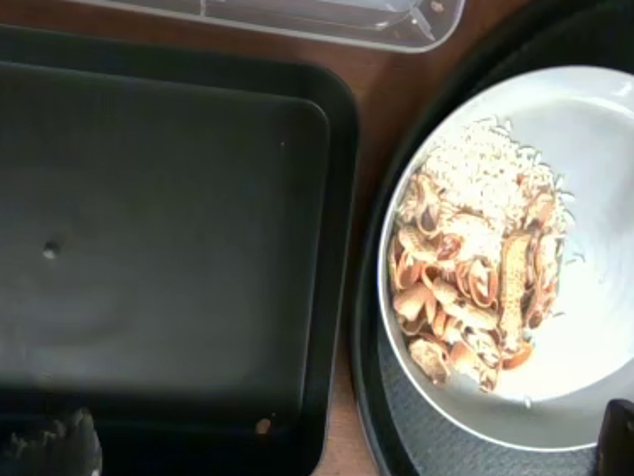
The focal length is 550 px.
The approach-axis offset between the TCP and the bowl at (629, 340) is 16.6 centimetres.
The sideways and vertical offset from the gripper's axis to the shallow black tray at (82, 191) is 12.5 centimetres left and 2.0 centimetres down.
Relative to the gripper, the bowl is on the right.
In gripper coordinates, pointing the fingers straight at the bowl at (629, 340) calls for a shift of 14.6 centimetres right and 10.4 centimetres down.
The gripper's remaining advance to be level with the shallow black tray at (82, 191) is 16.7 centimetres.
